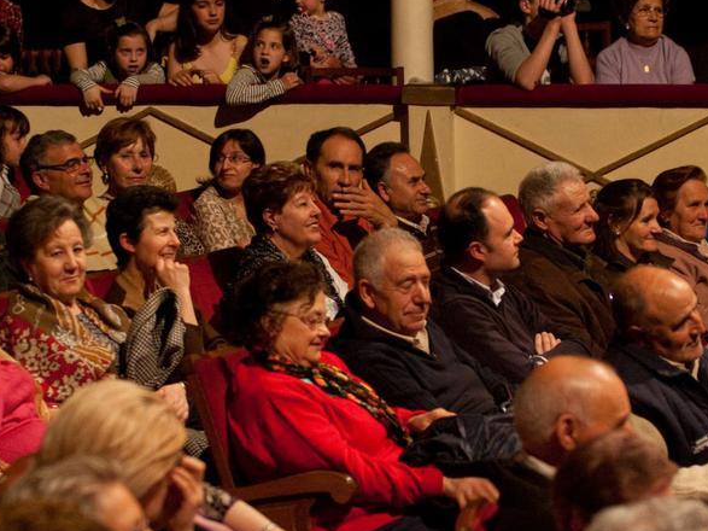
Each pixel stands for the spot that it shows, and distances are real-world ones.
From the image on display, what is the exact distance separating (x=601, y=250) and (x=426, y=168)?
7.44 feet

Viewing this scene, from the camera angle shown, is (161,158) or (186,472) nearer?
(186,472)

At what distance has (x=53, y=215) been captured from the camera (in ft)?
24.7

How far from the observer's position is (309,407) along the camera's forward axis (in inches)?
261

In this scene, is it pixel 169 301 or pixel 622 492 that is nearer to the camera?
pixel 622 492

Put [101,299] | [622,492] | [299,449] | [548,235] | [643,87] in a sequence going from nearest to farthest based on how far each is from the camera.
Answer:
[622,492] < [299,449] < [101,299] < [548,235] < [643,87]

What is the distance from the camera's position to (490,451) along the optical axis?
22.2 feet

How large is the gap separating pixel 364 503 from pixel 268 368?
1.25 feet

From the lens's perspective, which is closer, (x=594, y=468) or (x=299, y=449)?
(x=594, y=468)

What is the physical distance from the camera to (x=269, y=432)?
6566 millimetres

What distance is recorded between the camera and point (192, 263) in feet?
28.0

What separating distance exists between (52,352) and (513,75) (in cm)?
506

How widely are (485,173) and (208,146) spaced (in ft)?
3.76

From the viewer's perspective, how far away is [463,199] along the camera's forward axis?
8688 mm

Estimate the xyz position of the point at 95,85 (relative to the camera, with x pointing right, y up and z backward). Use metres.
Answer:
(-1.05, 0.73, -12.00)

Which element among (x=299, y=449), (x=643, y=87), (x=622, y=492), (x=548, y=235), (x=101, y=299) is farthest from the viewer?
(x=643, y=87)

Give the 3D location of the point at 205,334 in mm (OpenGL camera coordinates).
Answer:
(-398, -186, -7924)

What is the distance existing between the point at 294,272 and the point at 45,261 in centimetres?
87

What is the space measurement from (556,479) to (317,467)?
5.04ft

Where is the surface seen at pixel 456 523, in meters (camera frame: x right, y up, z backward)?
(0.22, -0.56, -6.47)

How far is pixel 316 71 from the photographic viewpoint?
1229 centimetres

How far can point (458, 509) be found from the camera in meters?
6.71

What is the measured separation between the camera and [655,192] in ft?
35.0
